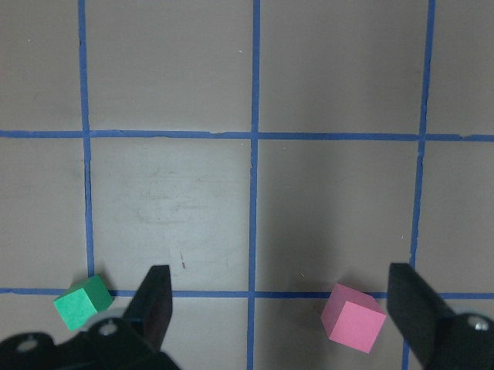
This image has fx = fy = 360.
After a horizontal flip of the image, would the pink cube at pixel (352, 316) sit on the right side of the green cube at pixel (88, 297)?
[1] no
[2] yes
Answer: 1
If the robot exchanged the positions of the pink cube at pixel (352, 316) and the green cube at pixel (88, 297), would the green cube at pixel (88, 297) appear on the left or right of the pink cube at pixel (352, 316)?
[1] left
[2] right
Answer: 2
